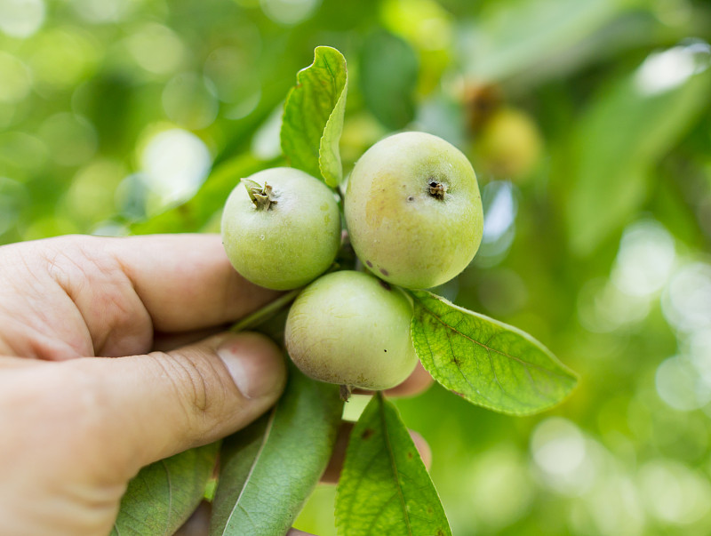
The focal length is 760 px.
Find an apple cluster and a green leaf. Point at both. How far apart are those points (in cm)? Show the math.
Apple cluster: pixel (386, 239), depth ≈ 16.5 cm
Green leaf: pixel (486, 358), depth ≈ 17.4 cm
Difference in the image plane ≈ 3.6 cm
Depth difference = 17.4 - 16.5 = 0.9 cm
Distance = √(difference in the image plane² + depth difference²) = √(3.6² + 0.9²) = 3.7 cm
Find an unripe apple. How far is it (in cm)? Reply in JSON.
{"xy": [414, 211], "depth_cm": 16.2}
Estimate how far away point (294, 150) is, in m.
0.193
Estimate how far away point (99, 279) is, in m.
0.197
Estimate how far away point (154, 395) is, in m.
0.173
